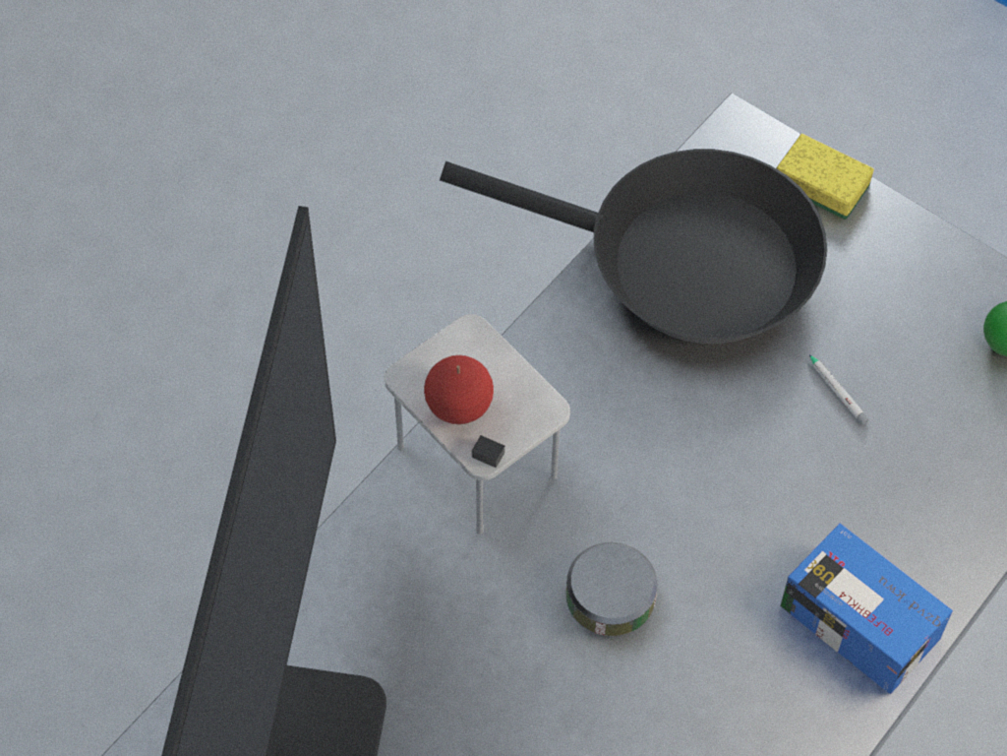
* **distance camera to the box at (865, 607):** 1.9 m
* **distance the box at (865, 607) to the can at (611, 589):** 0.2 m
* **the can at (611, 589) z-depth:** 2.0 m
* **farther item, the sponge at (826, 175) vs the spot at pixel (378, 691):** the sponge at (826, 175)
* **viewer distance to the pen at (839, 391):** 2.1 m
